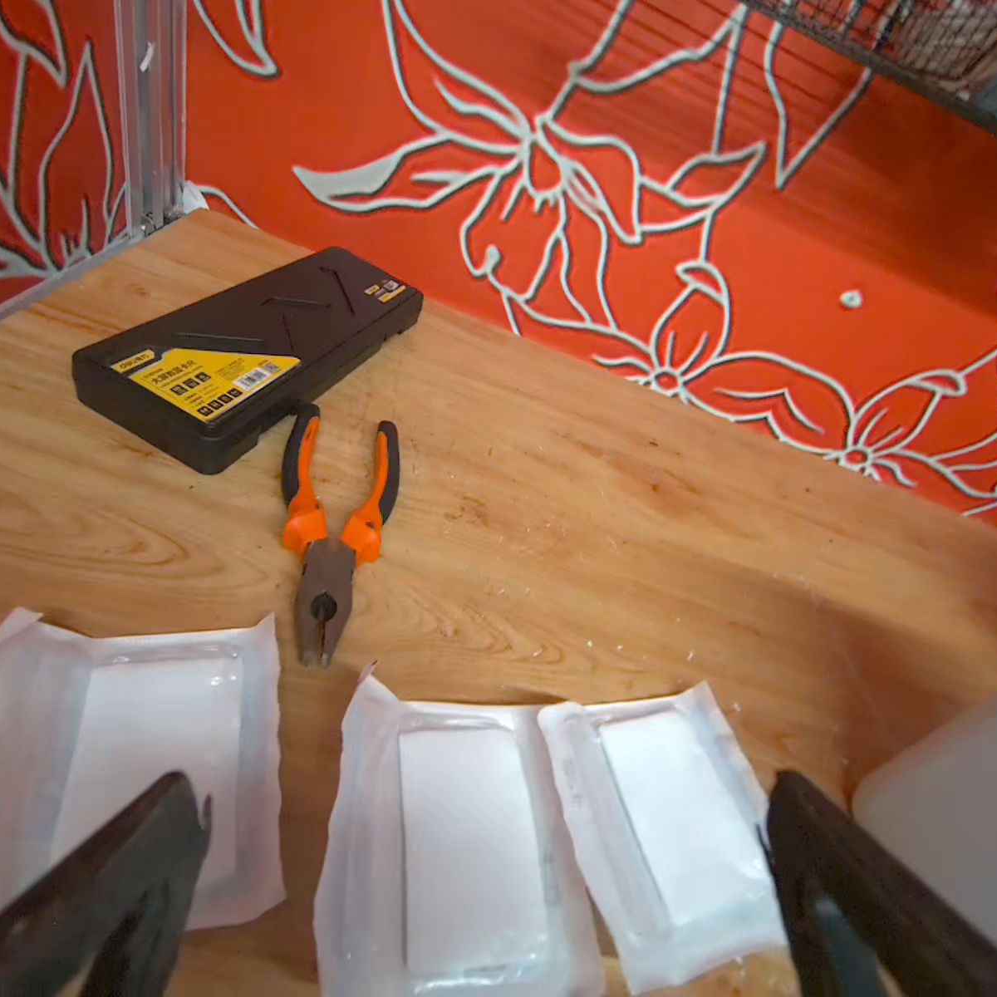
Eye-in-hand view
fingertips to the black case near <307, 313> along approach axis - 32.6 cm
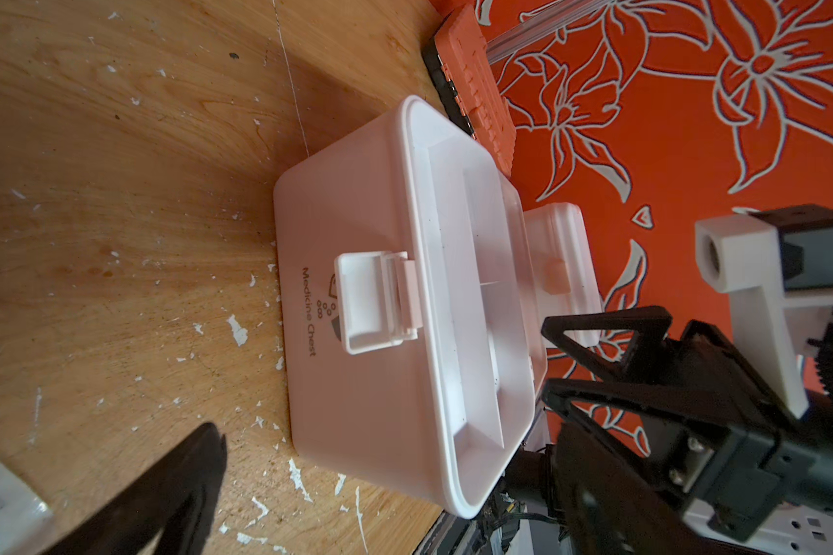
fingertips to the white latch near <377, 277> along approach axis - 8.1 cm
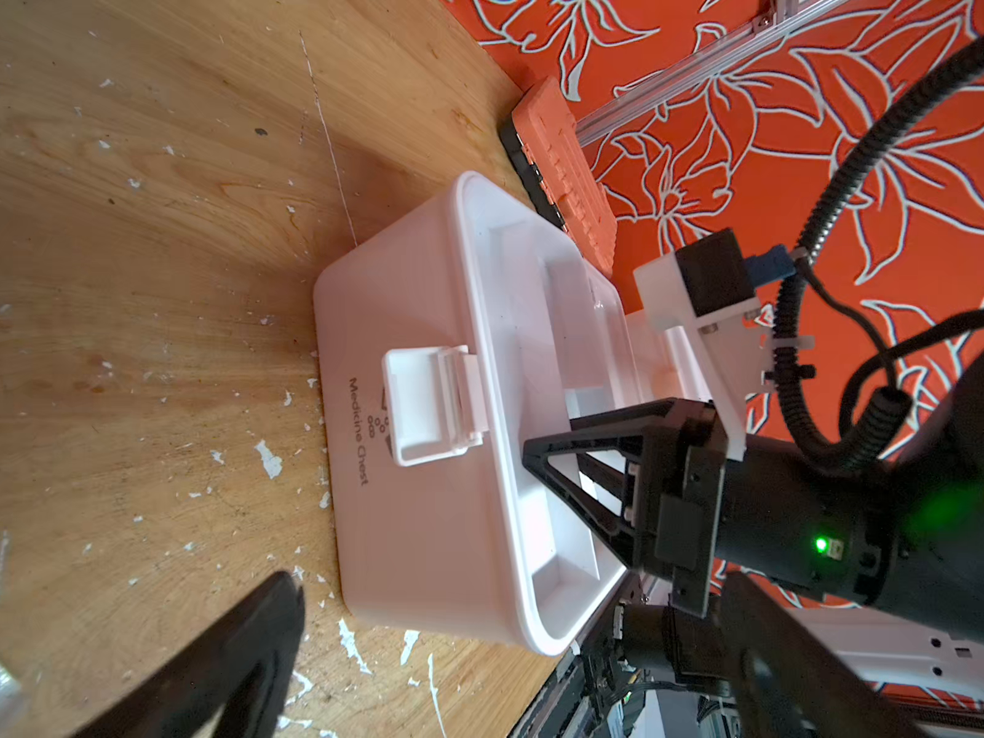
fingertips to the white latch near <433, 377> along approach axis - 9.6 cm
